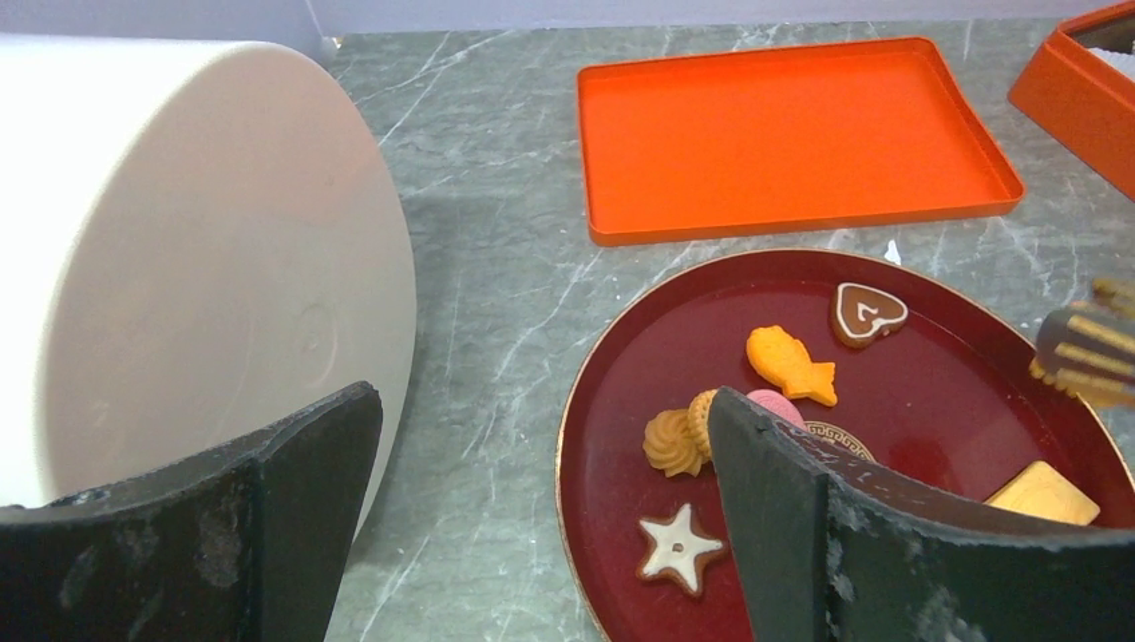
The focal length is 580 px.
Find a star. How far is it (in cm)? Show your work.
Position in the image: (679, 554)
Edge pixels: (644, 533), (715, 558)
Apparent size = sqrt((715 - 644)^2 + (558 - 533)^2) = 75 px
Actual size: about 3.9 cm
Distance = focal length * actual size / apparent size = 580 * 3.9 / 75 = 30.2 cm
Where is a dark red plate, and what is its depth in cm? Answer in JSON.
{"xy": [944, 407], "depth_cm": 34.9}
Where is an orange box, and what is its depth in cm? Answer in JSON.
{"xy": [1070, 92], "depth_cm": 43.5}
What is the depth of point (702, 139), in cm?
48.7
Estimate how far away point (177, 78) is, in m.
0.175
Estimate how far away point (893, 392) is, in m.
0.357
